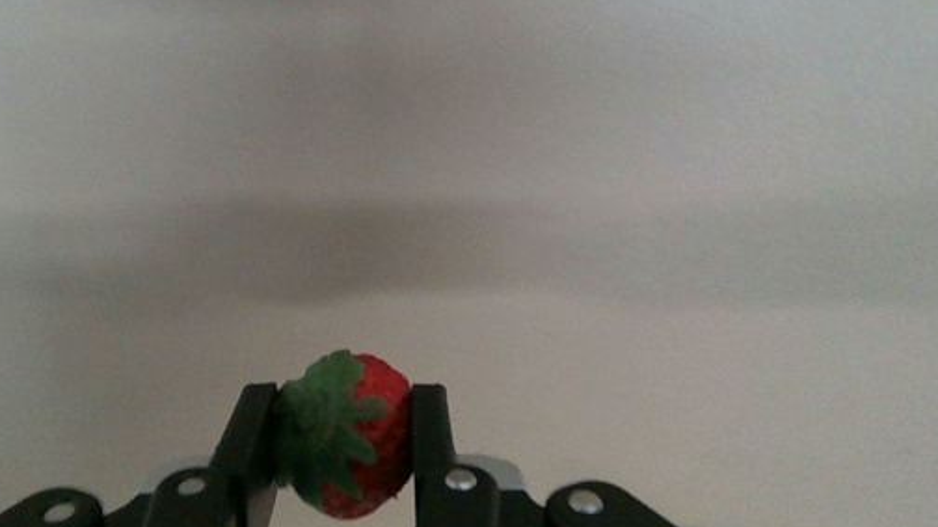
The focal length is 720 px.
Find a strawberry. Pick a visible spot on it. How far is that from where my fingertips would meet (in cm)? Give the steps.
Where the fingertips would meet: at (344, 421), depth ≈ 16.4 cm
Strawberry: at (347, 436), depth ≈ 13.8 cm
Forward = object depth − fingertip depth = 13.8 − 16.4 = -2.6 cm
Right of the fingertips ≈ 0.2 cm
Down from the fingertips ≈ -0.6 cm
Distance = √(forward² + right² + down²) = √((-2.6)² + 0.2² + (-0.6)²) = 2.7 cm
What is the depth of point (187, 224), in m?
0.25
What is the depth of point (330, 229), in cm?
24.6
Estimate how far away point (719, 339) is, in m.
0.24
